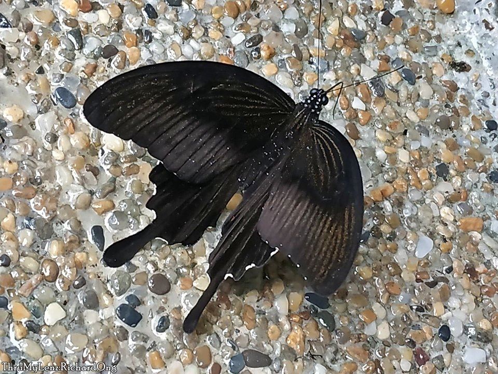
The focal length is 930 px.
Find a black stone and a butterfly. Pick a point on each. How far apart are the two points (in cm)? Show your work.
Black stone: pixel (256, 359), depth: about 32.6 cm
Butterfly: pixel (232, 159), depth: about 30.2 cm
Difference in the image plane: about 7.0 cm
Depth difference = 32.6 - 30.2 = 2.4 cm
Distance = sqrt(difference in the image plane^2 + depth difference^2) = sqrt(7.0^2 + 2.4^2) = 7.4 cm
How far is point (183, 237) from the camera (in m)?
0.317
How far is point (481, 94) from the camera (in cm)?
39.7
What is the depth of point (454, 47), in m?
0.403
